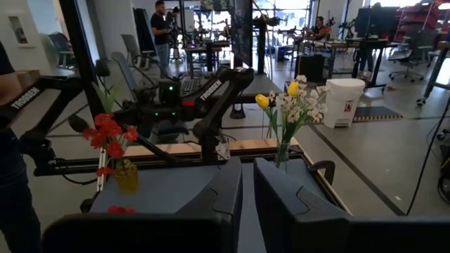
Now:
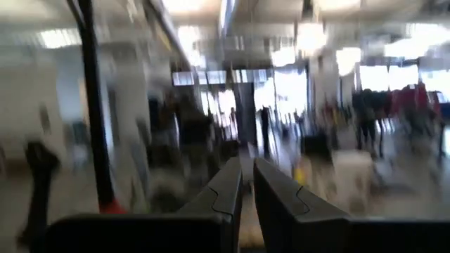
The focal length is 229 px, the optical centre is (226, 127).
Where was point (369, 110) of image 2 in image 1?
[373, 28]
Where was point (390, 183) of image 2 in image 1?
[376, 105]
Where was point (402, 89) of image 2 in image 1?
[414, 5]
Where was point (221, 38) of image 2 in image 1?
out of view
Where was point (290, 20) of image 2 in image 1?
out of view
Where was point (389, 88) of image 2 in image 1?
[400, 4]
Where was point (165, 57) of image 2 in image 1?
out of view
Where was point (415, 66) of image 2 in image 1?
out of view
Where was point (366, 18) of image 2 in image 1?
out of view
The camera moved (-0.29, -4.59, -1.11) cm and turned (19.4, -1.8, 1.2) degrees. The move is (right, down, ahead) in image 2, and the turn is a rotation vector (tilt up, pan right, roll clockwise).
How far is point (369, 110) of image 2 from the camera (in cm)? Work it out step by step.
In image 1: (373, 28)
Lens distortion: small
Corrected for the turn = (373, 28) rotated by (-19.4, 1.8, -1.2) degrees = (369, 107)
Disparity in y = 107 − 110 = -3 px, too small to triangulate
Depth ≈ 410.0 cm
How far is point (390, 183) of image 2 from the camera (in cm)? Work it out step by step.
In image 1: (376, 105)
Lens distortion: small
Corrected for the turn = (376, 105) rotated by (-19.4, 1.8, -1.2) degrees = (391, 181)
Disparity in y = 181 − 183 = -2 px, too small to triangulate
Depth ≈ 349.1 cm
